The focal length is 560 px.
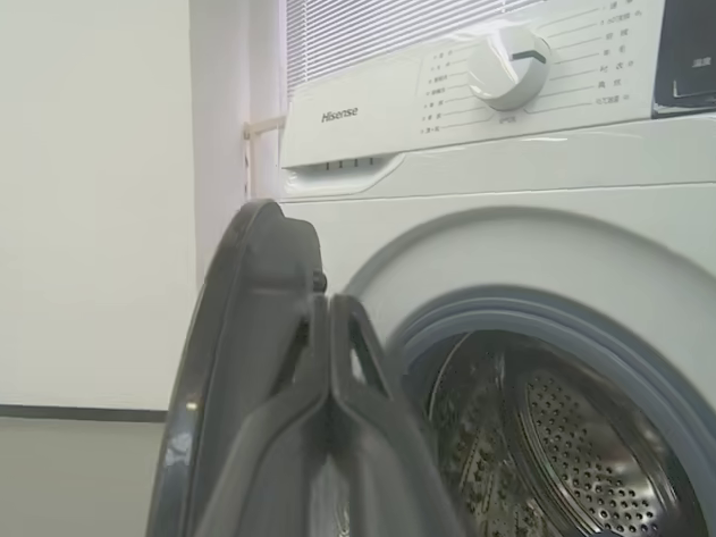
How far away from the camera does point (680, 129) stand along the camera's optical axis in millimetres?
319

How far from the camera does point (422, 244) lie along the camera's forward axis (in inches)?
18.50

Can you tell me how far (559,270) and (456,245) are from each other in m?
0.085

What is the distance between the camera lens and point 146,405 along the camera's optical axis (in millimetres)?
1846

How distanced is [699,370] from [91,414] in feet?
6.328

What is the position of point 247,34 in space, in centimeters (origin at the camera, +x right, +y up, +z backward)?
(-40.2, 84.6, -192.6)

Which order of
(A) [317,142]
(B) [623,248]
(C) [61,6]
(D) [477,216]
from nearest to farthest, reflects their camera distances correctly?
(B) [623,248] < (D) [477,216] < (A) [317,142] < (C) [61,6]

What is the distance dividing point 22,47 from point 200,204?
0.802 metres

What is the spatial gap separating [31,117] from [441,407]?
175.6 centimetres

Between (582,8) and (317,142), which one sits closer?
(582,8)

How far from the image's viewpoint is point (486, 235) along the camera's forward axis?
423 mm

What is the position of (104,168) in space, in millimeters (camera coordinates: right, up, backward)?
(-838, 325, -1745)

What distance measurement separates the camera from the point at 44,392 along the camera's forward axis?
1.839 m

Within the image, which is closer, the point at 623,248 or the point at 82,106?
the point at 623,248

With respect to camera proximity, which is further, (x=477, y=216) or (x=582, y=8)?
(x=477, y=216)

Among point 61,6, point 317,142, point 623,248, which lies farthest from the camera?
point 61,6

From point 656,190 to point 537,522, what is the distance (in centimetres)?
48.3

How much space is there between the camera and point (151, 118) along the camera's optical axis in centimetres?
172.6

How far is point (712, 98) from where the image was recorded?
0.307 meters

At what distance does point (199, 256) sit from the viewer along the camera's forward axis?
1.794m

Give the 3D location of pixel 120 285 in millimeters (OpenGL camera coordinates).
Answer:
(-792, -61, -1794)

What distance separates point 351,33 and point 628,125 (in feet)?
5.181

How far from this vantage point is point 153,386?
1.836 metres
